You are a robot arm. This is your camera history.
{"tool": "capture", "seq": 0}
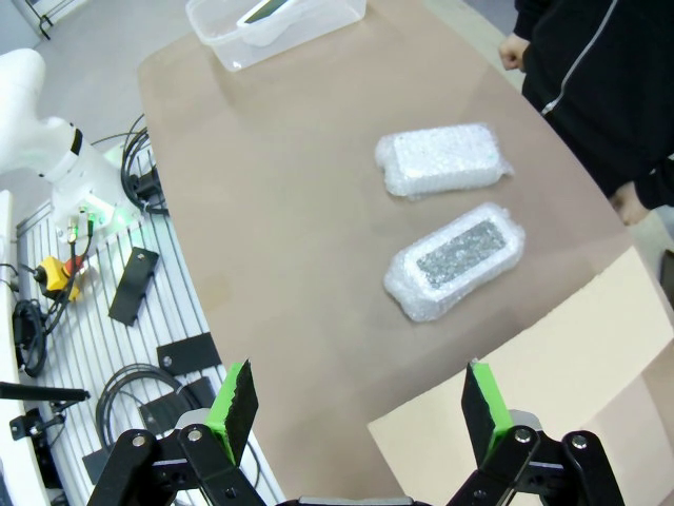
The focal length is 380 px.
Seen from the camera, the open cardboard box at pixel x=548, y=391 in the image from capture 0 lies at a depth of 0.304 m.
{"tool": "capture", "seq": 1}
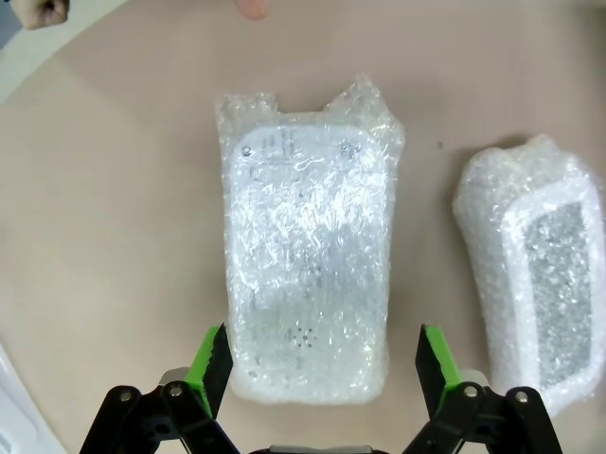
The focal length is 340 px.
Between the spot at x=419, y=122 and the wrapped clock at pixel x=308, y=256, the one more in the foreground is the wrapped clock at pixel x=308, y=256.
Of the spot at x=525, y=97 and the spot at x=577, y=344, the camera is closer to the spot at x=577, y=344.
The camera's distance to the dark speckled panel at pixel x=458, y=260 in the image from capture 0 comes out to 0.421 m.
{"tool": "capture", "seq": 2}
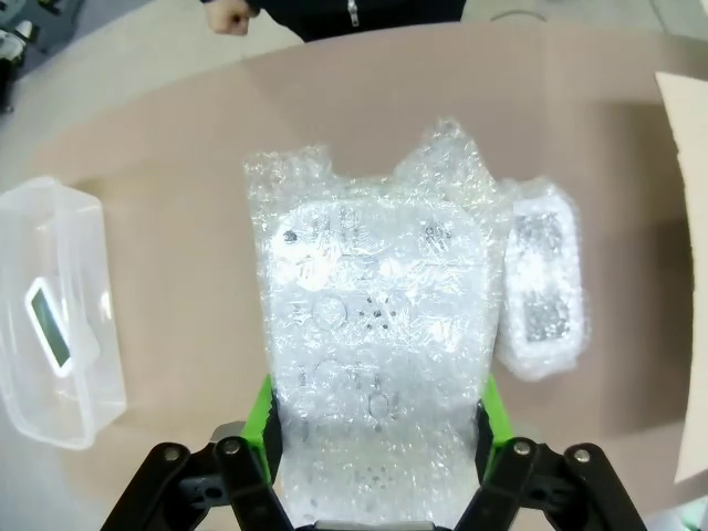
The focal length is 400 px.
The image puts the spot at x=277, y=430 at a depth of 0.121 m.
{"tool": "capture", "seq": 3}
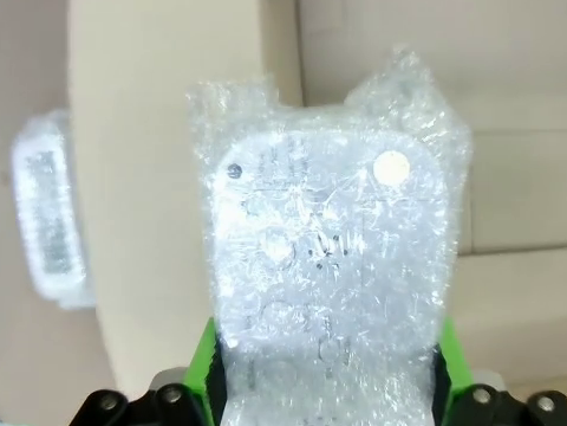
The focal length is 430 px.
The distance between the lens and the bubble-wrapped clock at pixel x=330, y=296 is 0.118 m.
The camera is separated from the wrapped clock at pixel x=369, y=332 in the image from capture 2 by 0.117 m.
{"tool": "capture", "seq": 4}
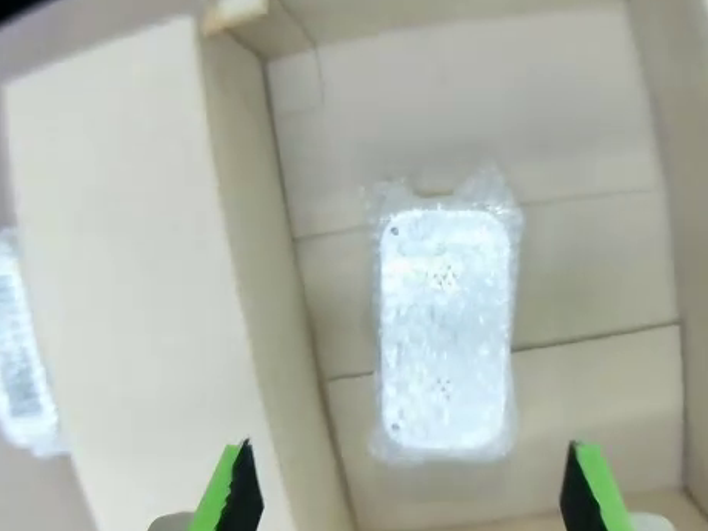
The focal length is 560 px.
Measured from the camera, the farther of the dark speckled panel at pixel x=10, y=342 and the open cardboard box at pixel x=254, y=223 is the dark speckled panel.
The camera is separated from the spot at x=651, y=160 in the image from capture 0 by 0.448 m.
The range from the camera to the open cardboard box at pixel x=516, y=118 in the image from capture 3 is 0.285 m.
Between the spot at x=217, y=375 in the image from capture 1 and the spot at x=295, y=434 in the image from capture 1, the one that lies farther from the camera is the spot at x=295, y=434 in the image from capture 1.
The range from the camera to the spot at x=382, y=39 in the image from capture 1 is 0.177 m.
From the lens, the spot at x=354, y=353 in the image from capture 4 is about 0.367 m away.
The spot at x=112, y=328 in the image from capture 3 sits 0.254 m from the camera.
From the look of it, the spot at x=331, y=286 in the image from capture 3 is 0.117 m from the camera.
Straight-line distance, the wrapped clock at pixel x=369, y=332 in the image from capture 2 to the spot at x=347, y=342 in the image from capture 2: 0.008 m.
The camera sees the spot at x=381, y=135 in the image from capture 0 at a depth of 0.547 m.
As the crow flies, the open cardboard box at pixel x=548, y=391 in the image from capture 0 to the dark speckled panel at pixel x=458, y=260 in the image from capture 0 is 0.178 m.
